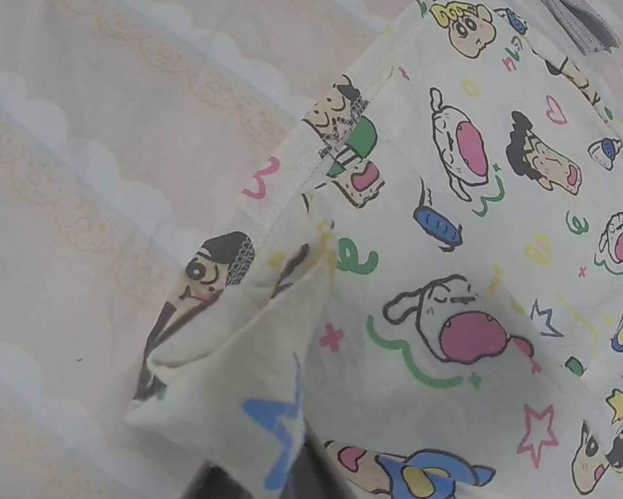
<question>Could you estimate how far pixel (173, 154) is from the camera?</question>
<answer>About 12.2 cm.</answer>
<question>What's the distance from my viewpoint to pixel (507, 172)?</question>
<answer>About 16.9 cm.</answer>
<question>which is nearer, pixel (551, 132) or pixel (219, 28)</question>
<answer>Pixel (219, 28).</answer>
